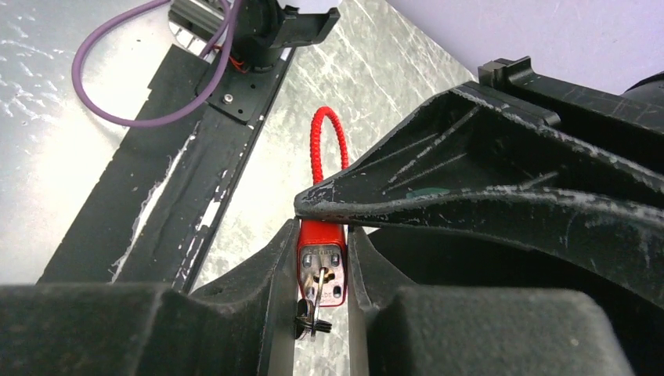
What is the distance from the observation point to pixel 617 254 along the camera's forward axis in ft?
0.236

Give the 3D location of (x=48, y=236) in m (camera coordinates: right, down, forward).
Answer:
(-0.265, 0.045, 0.307)

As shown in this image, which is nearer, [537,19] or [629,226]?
[629,226]

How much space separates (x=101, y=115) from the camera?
0.318 meters

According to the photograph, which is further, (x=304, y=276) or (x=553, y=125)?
(x=304, y=276)

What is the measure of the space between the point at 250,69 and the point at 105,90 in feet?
0.535

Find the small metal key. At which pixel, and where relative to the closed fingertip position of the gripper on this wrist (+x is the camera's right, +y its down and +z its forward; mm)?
[319,295], offset (-2, 23, -19)

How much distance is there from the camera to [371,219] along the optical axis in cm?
12.0

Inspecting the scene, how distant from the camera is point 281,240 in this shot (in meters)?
0.116

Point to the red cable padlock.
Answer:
(322,257)

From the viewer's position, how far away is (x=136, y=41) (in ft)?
1.238

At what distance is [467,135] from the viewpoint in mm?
123

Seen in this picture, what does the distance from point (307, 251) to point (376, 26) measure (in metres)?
0.555

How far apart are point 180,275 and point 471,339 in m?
0.383

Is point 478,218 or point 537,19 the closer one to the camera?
point 478,218

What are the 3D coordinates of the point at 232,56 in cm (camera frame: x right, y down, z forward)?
(-13.1, -16.1, 42.0)

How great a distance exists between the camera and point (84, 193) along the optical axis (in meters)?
0.327

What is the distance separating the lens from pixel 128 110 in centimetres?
36.0

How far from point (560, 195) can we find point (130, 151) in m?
0.387
